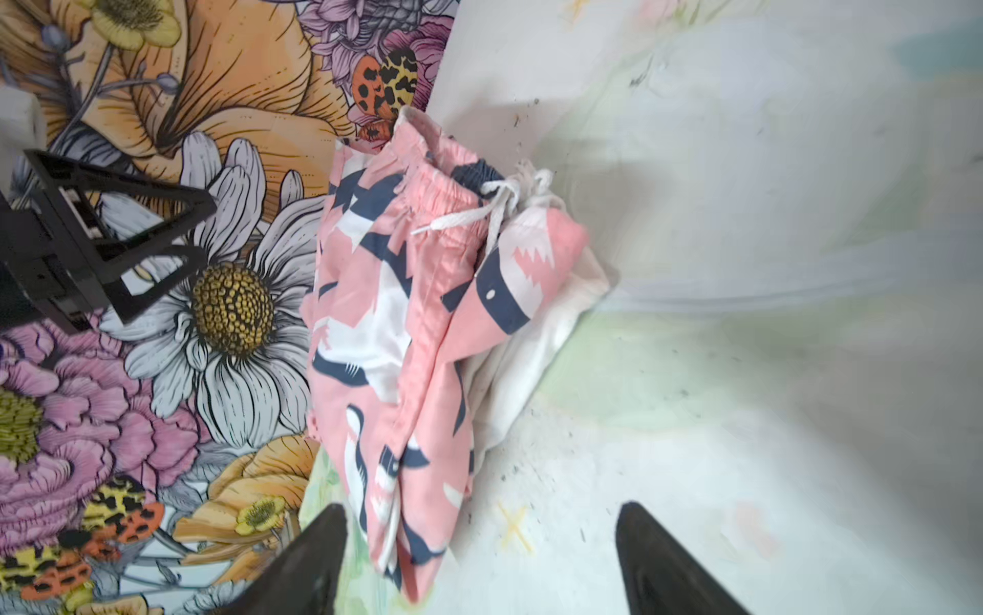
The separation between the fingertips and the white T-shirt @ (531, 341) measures 4.3 inches.
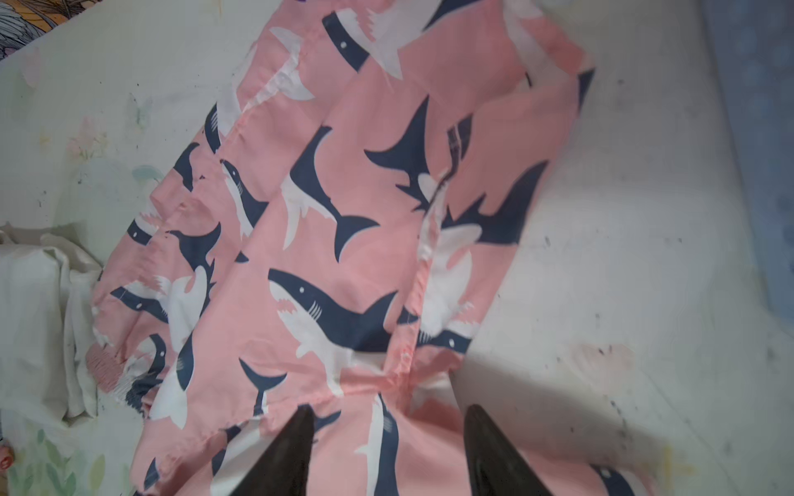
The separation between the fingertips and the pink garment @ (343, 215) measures 6.3 inches.
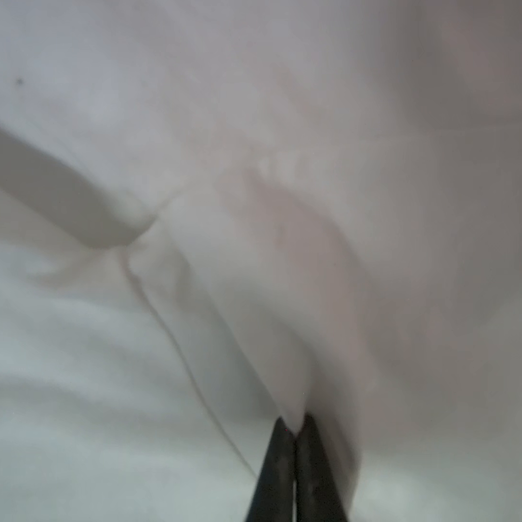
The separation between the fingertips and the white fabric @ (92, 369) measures 2.2 inches.
